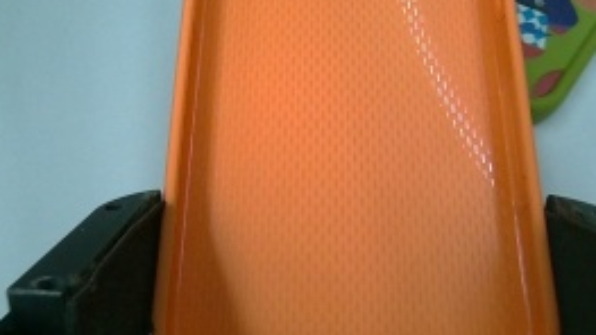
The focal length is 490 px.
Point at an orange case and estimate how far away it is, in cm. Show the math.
Location: (356, 297)
Edge pixels: (168, 161), (533, 161)
Size in pixels = 533 - 168 = 365 px
True size: about 6.6 cm
Distance = focal length * true size / size in pixels = 490 * 6.6 / 365 = 8.9 cm
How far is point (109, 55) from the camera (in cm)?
19.9
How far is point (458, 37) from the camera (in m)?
0.104
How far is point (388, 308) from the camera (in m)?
0.085
